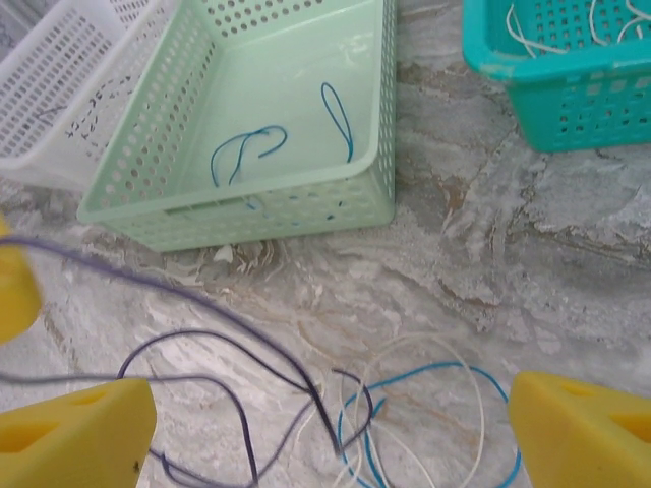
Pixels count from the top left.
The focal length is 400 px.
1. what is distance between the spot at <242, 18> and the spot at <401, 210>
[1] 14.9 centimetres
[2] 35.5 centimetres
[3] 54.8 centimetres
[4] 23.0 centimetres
[2] 35.5 centimetres
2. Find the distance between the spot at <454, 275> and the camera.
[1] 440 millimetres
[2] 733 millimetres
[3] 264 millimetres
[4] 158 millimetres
[3] 264 millimetres
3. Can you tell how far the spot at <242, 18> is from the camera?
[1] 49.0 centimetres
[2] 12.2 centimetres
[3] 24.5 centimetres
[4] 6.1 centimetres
[1] 49.0 centimetres
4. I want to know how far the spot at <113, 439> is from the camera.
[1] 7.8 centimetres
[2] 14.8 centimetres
[1] 7.8 centimetres
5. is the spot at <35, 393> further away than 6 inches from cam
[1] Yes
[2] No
[1] Yes
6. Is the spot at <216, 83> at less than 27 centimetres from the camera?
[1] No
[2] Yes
[1] No
